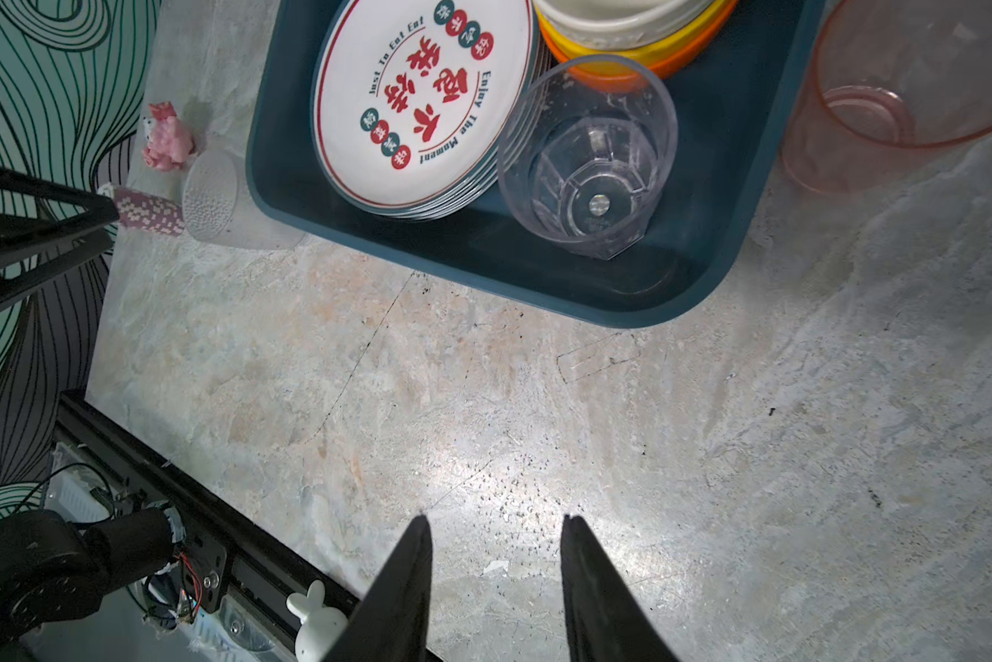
L/R of the white plate near (391, 26) w.r.t. gripper - Left
gripper advance to level with the white plate near (391, 26) - 314 mm
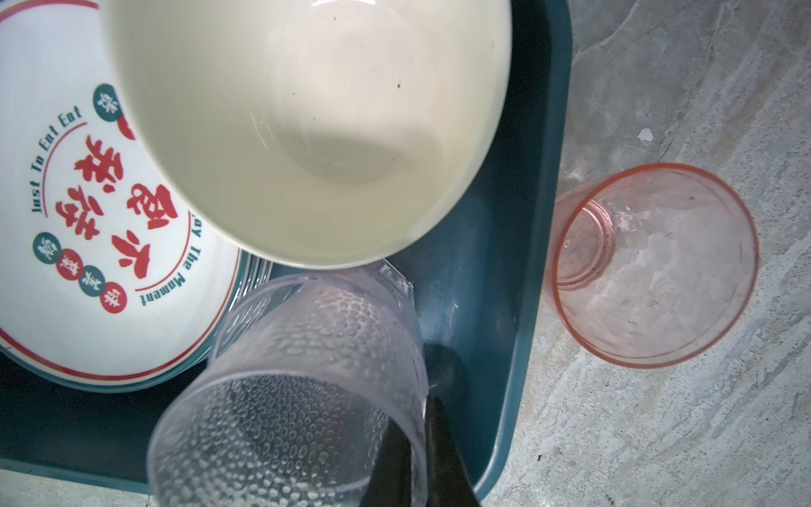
L/R of the white plate near (119, 273) w.r.t. gripper - Left
gripper advance to level with the white plate near (119, 273) - 89 mm
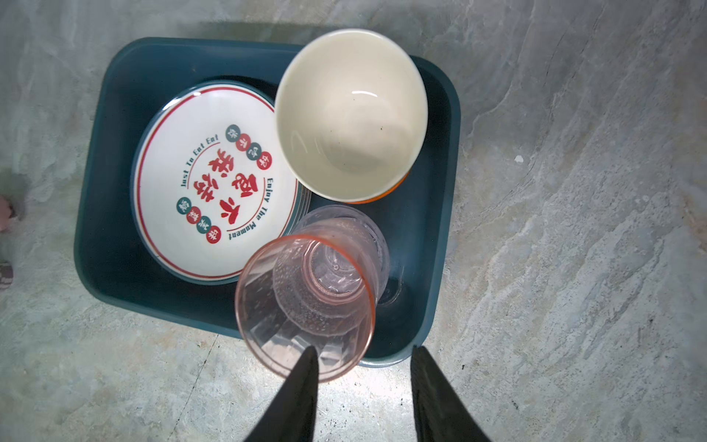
L/R of the white plate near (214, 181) w.r.t. gripper - Left
gripper advance to level with the white plate - 204 mm
